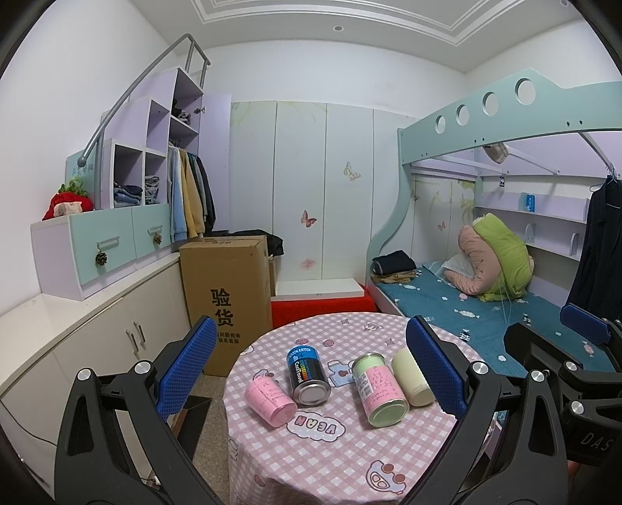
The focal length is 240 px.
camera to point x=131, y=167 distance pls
The camera is separated from point x=131, y=167 by 875 mm.

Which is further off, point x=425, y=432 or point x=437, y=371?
When point x=425, y=432 and point x=437, y=371 are compared by camera distance, the farther is point x=425, y=432.

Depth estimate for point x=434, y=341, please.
Point x=434, y=341 appears at a camera distance of 85 mm.

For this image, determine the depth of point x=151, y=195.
The z-distance from the camera to point x=151, y=195 is 1054 mm.

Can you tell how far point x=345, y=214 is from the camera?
The image puts point x=345, y=214 at a depth of 1855 mm.

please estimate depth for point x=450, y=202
Along the camera's viewing axis, point x=450, y=202 is 1895 mm out.

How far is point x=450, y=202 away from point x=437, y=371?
The distance separating point x=450, y=202 and point x=437, y=371 is roughly 2249 mm.

